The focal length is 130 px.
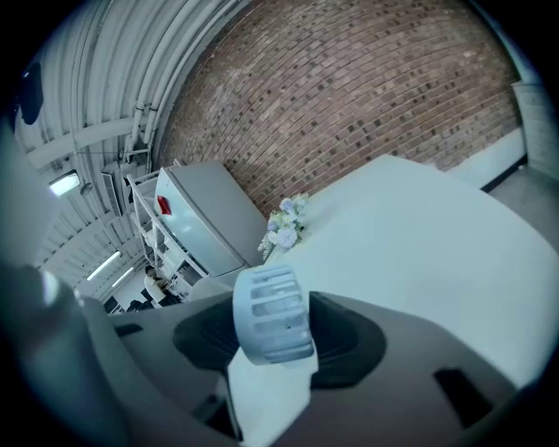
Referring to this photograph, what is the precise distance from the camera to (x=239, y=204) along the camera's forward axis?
3.488 ft

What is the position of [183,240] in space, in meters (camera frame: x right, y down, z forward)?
(-0.806, 0.132, 0.950)

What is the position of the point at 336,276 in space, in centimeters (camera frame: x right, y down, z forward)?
(10.4, 9.7, 22.7)

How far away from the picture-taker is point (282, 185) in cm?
109.6

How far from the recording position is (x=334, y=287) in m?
0.21

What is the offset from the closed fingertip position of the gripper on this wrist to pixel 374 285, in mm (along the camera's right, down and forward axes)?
(145, 38, 55)

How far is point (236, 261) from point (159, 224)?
832mm

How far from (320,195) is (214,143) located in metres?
1.12

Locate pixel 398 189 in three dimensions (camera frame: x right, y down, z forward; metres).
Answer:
(0.322, -0.095, 0.285)

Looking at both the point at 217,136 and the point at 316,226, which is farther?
the point at 217,136

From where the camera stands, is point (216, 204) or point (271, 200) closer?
point (216, 204)

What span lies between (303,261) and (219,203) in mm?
798

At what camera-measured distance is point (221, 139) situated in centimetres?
104.2

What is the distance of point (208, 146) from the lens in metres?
1.12

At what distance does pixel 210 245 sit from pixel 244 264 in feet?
0.90

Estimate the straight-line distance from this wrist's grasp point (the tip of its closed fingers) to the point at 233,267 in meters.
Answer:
0.87

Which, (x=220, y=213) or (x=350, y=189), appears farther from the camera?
(x=220, y=213)

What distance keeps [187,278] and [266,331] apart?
6.739ft

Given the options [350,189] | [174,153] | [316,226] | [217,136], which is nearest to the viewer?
[316,226]

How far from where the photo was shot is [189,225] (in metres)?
0.81

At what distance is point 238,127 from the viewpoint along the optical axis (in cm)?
94.0

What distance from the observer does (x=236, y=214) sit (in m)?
0.98

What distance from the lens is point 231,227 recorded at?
89.2 centimetres

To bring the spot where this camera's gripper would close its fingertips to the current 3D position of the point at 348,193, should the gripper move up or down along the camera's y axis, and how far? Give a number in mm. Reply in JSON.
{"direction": "up", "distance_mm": 182}

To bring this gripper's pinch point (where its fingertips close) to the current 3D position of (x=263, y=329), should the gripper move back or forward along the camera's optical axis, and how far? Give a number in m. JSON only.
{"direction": "back", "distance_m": 0.037}

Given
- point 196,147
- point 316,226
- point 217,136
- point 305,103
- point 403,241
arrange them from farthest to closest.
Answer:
point 196,147
point 217,136
point 305,103
point 316,226
point 403,241

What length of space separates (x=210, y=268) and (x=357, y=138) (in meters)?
1.50
